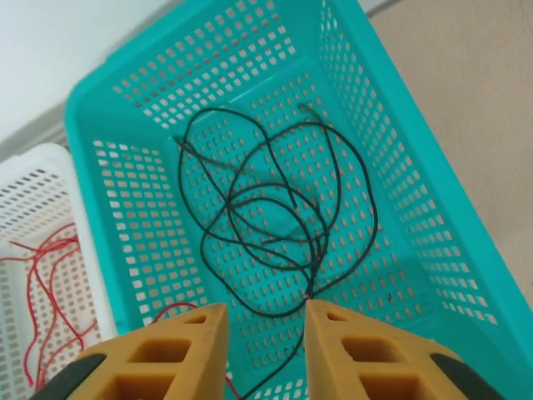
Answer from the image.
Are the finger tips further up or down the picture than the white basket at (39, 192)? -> down
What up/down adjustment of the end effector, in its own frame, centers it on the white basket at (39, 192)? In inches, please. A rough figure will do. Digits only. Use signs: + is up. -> -3
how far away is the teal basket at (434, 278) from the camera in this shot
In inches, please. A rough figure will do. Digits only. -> 10
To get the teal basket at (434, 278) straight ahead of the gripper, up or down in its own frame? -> down
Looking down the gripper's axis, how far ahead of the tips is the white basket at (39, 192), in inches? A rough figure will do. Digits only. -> 10
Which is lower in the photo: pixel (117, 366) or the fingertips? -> pixel (117, 366)
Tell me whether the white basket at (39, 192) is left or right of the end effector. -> left
